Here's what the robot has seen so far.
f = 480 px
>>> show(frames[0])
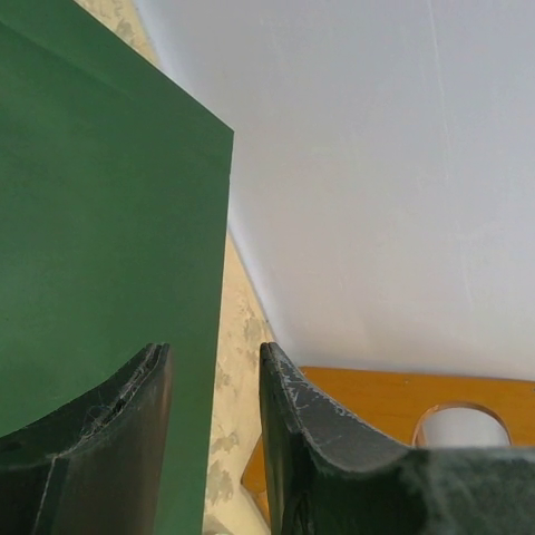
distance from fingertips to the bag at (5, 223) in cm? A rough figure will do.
13cm
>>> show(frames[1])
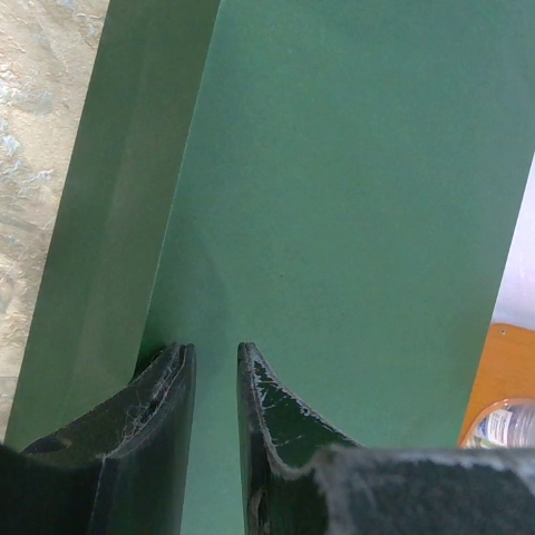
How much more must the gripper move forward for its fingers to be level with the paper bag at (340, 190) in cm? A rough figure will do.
7cm
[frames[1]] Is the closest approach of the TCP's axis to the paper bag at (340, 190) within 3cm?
no
